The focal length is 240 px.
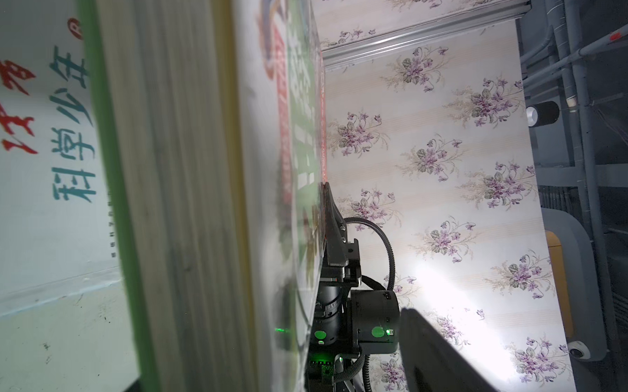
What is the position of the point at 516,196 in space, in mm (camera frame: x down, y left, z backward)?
(-1, -545, -646)

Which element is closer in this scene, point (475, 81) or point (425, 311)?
point (475, 81)

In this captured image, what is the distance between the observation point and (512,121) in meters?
0.63

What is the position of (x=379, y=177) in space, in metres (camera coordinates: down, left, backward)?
(-0.053, -0.188, -0.686)

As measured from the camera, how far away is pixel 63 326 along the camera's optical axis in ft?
1.14

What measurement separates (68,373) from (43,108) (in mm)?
414

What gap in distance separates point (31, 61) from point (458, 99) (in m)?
0.77

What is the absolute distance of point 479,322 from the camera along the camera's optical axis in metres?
0.68

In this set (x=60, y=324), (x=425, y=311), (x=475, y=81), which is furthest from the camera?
(x=425, y=311)

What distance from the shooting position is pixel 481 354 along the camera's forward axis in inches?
26.94

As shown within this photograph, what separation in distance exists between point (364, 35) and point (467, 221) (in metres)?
0.55

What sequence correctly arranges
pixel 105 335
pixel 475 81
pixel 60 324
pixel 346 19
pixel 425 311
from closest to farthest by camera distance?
pixel 60 324 < pixel 105 335 < pixel 346 19 < pixel 475 81 < pixel 425 311

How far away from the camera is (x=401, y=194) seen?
0.68 metres

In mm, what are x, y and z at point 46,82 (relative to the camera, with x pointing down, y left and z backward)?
(-61, 152, -130)

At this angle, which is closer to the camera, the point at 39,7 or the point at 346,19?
the point at 39,7

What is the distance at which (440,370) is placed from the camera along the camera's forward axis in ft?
0.23

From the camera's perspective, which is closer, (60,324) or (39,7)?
(39,7)

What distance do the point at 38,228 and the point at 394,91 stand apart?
0.71 metres

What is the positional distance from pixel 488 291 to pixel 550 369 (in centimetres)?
23.9

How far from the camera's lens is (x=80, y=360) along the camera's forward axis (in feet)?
1.19

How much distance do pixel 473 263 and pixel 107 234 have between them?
2.605ft

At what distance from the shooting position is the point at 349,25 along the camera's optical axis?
0.56 metres

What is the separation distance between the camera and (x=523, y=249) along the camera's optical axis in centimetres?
65.3
